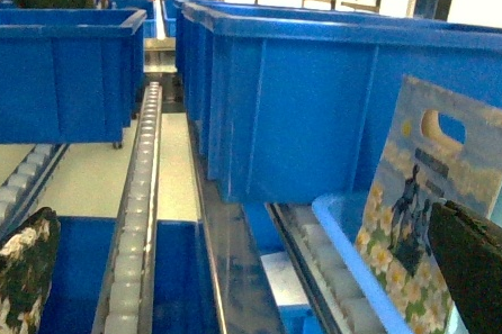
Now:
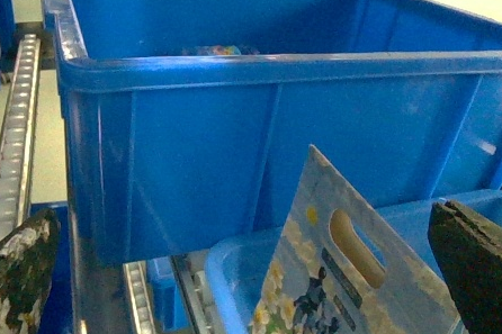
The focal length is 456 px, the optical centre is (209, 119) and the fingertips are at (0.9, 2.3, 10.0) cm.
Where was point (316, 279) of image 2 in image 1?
[411, 178]
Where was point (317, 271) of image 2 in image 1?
[412, 170]
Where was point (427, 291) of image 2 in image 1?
[496, 124]
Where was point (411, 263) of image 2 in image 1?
[483, 113]
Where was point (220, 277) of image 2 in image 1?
[325, 212]
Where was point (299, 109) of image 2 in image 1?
[393, 69]
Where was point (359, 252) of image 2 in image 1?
[445, 139]
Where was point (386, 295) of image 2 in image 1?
[467, 150]
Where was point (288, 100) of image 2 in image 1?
[384, 60]
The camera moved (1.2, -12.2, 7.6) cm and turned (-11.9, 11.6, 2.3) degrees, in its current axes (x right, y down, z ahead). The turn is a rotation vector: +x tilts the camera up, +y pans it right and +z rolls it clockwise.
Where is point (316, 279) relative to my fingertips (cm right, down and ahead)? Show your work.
Same point in image 1: (411, 178)
Lens distortion: small
Corrected for the turn = (411, 178) rotated by (11.9, -11.6, -2.3) degrees = (308, 76)
Parallax in y = 76 - 279 = -203 px
Pixels from centre = 76 - 119 = -43 px
Depth = (focal length * move down - pixels from centre * move ahead) / parallax = (456 * (-12.2) - (-43) * 7.6) / (-203) = (-5563.2 - (-326.8)) / (-203) = -5236.4 / (-203) = 25.8 cm
Right of the camera = (x - centre x) * depth / focal length = (316 - 209) * 25.8 / 456 = 6.1 cm
Down from the camera = (y - centre y) * depth / focal length = (279 - 119) * 25.8 / 456 = 9.1 cm
From the fingertips = (right, down, depth) - fingertips = (6.1, 9.1, 25.8) - (0.9, 2.3, 10.0) = (5.2, 6.8, 15.8) cm
Between the fingers? no
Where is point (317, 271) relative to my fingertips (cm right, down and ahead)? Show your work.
Same point in image 1: (412, 170)
Lens distortion: small
Corrected for the turn = (412, 170) rotated by (11.9, -11.6, -2.3) degrees = (309, 69)
Parallax in y = 69 - 271 = -202 px
Pixels from centre = 69 - 119 = -50 px
Depth = (focal length * move down - pixels from centre * move ahead) / parallax = (456 * (-12.2) - (-50) * 7.6) / (-202) = (-5563.2 - (-380)) / (-202) = -5183.2 / (-202) = 25.7 cm
Right of the camera = (x - centre x) * depth / focal length = (317 - 209) * 25.7 / 456 = 6.1 cm
Down from the camera = (y - centre y) * depth / focal length = (271 - 119) * 25.7 / 456 = 8.6 cm
From the fingertips = (right, down, depth) - fingertips = (6.1, 8.6, 25.7) - (0.9, 2.3, 10.0) = (5.2, 6.3, 15.7) cm
Between the fingers? no
